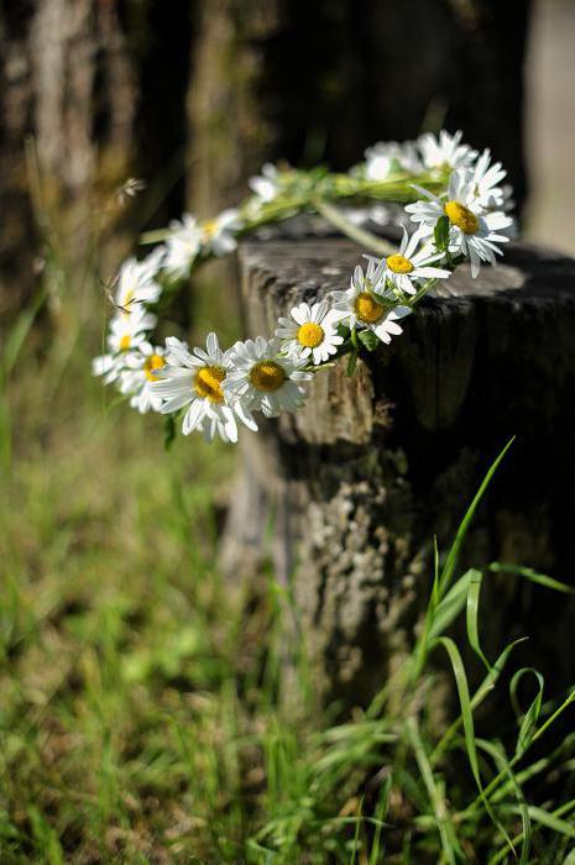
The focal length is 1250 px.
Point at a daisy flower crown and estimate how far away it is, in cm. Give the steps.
Position in the image: (319, 328)
Opposite edges: (119, 387), (501, 168)
Span in the image = sqrt((501 - 119)**2 + (387 - 168)**2) = 440 px
True span ~ 18.2 cm
Depth = focal length * true span / span in the image = 1250 * 18.2 / 440 = 51.7 cm
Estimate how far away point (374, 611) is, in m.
0.616
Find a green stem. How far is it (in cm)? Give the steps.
Position in the image: (353, 229)
Opposite edges: (312, 203), (390, 253)
Span in the image = sqrt((390 - 312)**2 + (253 - 203)**2) = 93 px
True span ~ 4.5 cm
Depth = focal length * true span / span in the image = 1250 * 4.5 / 93 = 60.5 cm
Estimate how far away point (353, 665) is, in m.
0.639
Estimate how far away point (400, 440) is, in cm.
55.8
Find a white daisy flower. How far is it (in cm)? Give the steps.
Position in the image: (200, 389)
Opposite edges: (166, 340), (236, 440)
Span in the image = sqrt((236 - 166)**2 + (440 - 340)**2) = 122 px
True span ~ 5.0 cm
Depth = focal length * true span / span in the image = 1250 * 5.0 / 122 = 51.2 cm
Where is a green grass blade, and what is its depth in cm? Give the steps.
Position in the image: (469, 728)
Opposite edges: (447, 637), (513, 854)
Span in the image = sqrt((513 - 447)**2 + (854 - 637)**2) = 227 px
True span ~ 9.4 cm
Depth = focal length * true span / span in the image = 1250 * 9.4 / 227 = 51.8 cm
